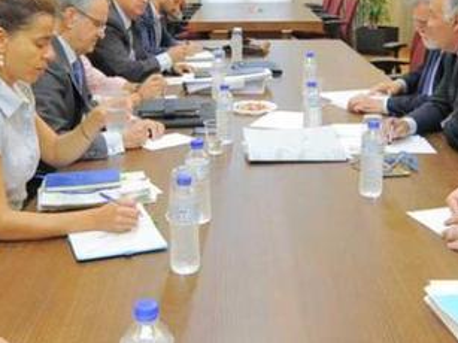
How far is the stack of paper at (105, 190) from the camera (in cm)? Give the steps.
Opposite edges: (35, 198), (158, 187)
True size ≈ 31.5 cm
Size in the image = sqrt((158 - 35)^2 + (198 - 187)^2) = 123 px
Focal length ≈ 770 px
Depth = focal length * true size / size in the image = 770 * 31.5 / 123 = 197.2 cm
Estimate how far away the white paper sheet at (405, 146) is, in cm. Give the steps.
Opposite edges: (327, 126), (436, 152)
True size ≈ 37.5 cm
Size in the image = sqrt((436 - 327)^2 + (152 - 126)^2) = 112 px
Depth = focal length * true size / size in the image = 770 * 37.5 / 112 = 257.8 cm
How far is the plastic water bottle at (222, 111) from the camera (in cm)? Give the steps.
Opposite edges: (221, 83), (224, 148)
True size ≈ 24.0 cm
Size in the image = sqrt((224 - 221)^2 + (148 - 83)^2) = 65 px
Depth = focal length * true size / size in the image = 770 * 24.0 / 65 = 284.3 cm
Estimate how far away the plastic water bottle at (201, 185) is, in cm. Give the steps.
Opposite edges: (192, 137), (210, 220)
True size ≈ 20.1 cm
Size in the image = sqrt((210 - 192)^2 + (220 - 137)^2) = 85 px
Depth = focal length * true size / size in the image = 770 * 20.1 / 85 = 182.1 cm
